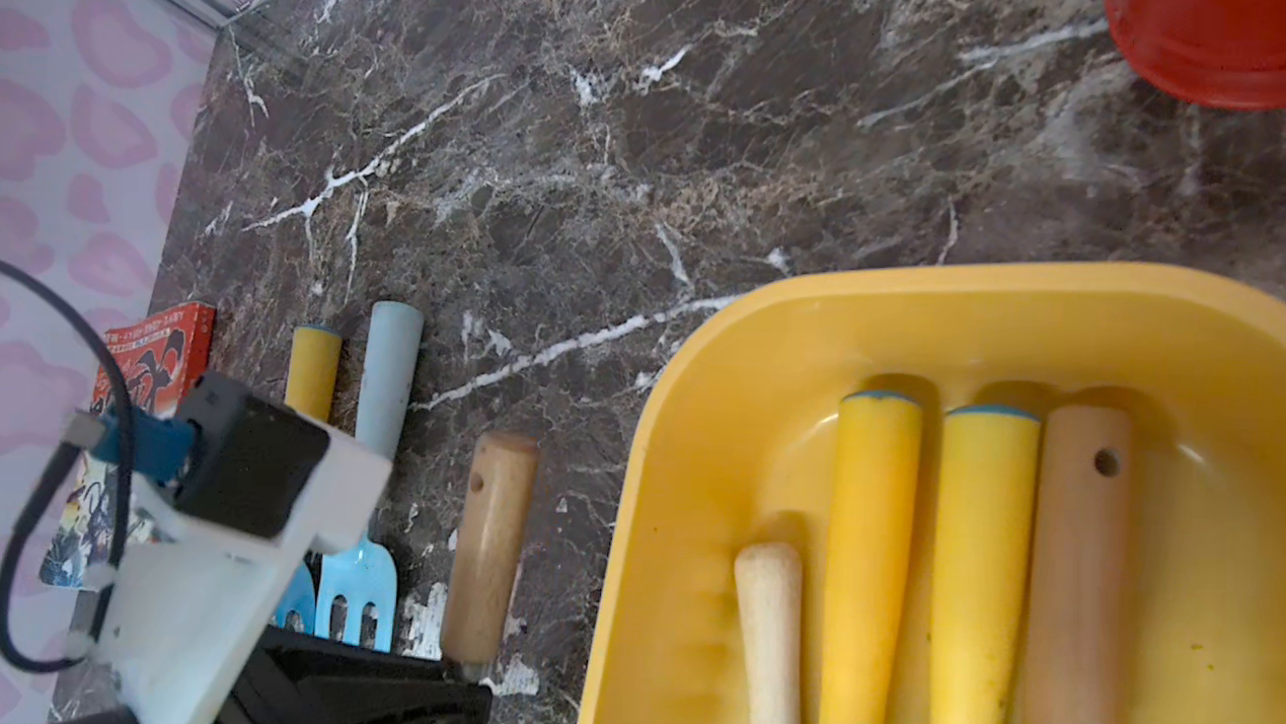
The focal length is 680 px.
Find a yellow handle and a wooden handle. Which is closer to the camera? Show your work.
Yellow handle: pixel (880, 421), depth ~ 20.0 cm
Wooden handle: pixel (508, 455), depth ~ 24.3 cm
Depths: 20.0 < 24.3
Closer to the camera: yellow handle
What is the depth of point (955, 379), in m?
0.195
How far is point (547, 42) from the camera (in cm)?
36.2
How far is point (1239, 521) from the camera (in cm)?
17.1
